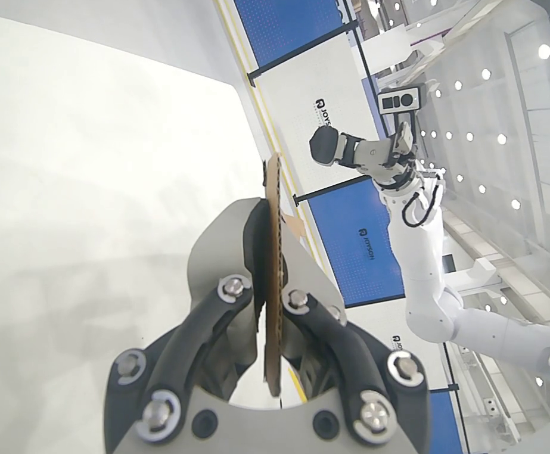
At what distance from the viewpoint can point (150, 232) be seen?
1.020ft

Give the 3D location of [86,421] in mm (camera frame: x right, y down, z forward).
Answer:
(-137, 141, 196)

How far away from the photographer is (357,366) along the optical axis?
0.068 m

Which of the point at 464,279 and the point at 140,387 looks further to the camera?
the point at 464,279

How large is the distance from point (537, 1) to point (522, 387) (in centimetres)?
584.7

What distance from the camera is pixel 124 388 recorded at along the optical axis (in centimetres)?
6.5

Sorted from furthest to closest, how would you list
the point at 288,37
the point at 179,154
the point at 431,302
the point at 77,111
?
the point at 288,37
the point at 431,302
the point at 179,154
the point at 77,111

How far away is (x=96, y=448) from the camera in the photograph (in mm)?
197

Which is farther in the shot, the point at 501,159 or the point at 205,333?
the point at 501,159

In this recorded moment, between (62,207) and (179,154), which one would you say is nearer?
(62,207)

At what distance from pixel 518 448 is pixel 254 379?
0.397 m

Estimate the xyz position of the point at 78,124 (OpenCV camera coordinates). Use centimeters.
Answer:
(-18.5, -9.7, 25.7)

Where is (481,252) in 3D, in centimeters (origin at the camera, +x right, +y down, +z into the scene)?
(425.6, 52.1, 581.4)

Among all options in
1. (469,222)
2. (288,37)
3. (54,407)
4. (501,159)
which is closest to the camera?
(54,407)

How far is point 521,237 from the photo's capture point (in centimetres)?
526.7

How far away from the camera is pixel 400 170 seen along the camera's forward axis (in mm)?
422

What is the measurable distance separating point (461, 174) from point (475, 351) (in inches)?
280.90

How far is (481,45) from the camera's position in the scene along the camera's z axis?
4822 mm

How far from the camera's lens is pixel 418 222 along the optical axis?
476 mm

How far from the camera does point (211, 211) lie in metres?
0.447

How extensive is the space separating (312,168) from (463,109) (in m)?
4.558

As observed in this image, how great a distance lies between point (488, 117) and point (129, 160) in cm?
670.4

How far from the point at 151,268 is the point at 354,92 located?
9.985ft
